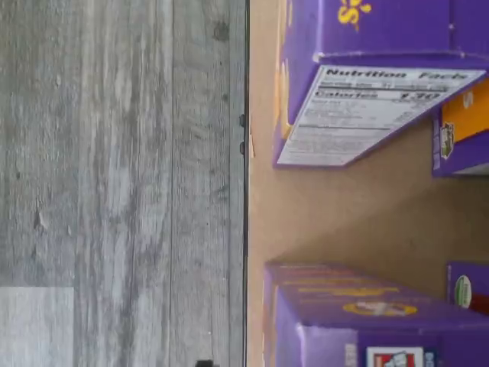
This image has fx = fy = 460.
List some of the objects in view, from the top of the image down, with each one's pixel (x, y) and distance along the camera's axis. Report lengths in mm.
purple cardboard box: [351, 75]; 120 mm
purple cardboard box: [461, 128]; 264 mm
purple cardboard box: [467, 282]; 270 mm
purple cardboard box: [329, 315]; 115 mm

